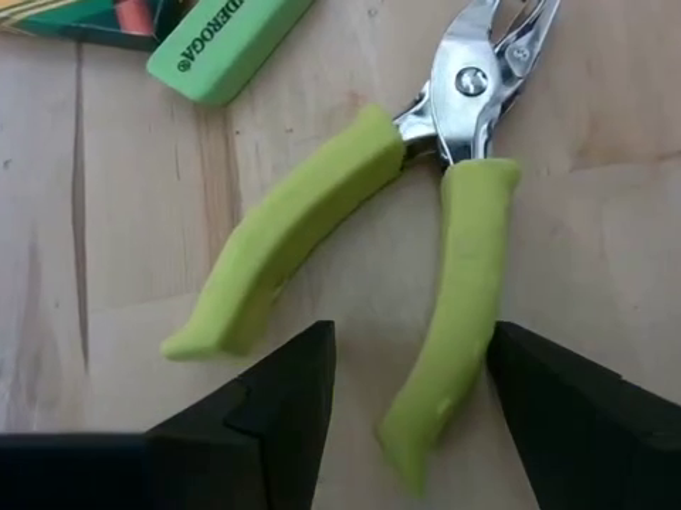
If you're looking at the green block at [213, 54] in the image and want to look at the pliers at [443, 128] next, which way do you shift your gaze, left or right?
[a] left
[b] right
b
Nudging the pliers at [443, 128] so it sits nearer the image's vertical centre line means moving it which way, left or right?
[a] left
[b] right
a
